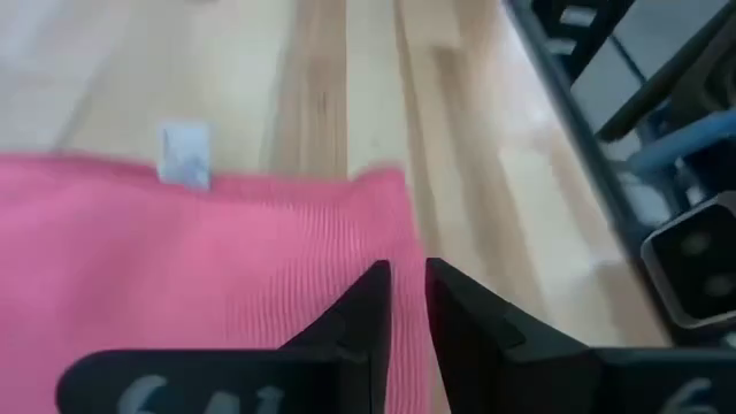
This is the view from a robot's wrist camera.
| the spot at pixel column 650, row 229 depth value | 7.4 inches |
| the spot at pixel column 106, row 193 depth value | 5.9 inches |
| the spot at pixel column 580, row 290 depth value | 6.6 inches |
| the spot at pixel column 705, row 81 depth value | 28.9 inches |
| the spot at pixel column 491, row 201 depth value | 7.5 inches |
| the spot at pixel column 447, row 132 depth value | 8.5 inches |
